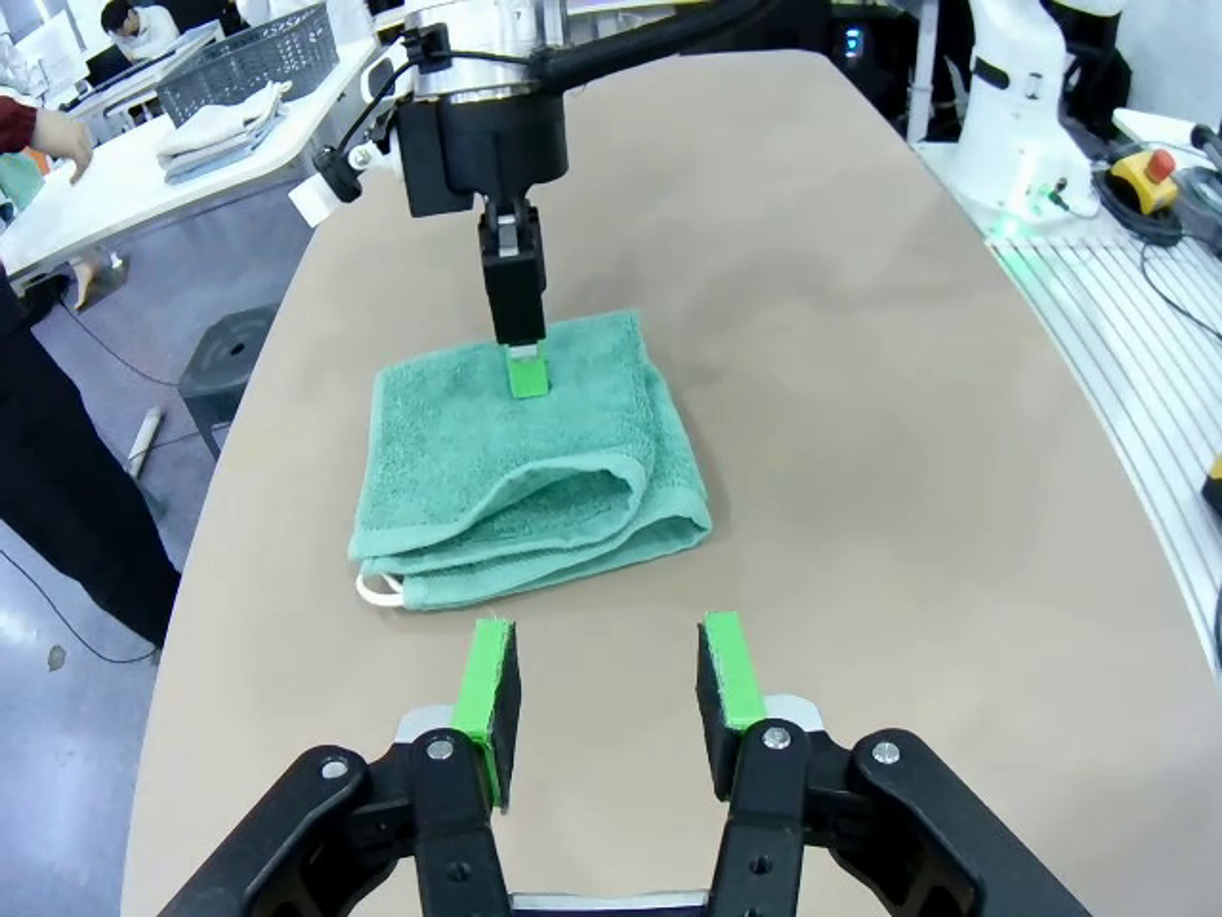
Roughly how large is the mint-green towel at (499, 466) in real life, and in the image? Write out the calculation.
Physical size ≈ 18.8 cm
Endpoints: (359, 500), (680, 424)
Size in pixels = sqrt((680 - 359)^2 + (500 - 424)^2) = 330 px
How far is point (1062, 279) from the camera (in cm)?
65.4
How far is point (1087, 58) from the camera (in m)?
1.923
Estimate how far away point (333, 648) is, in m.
0.344
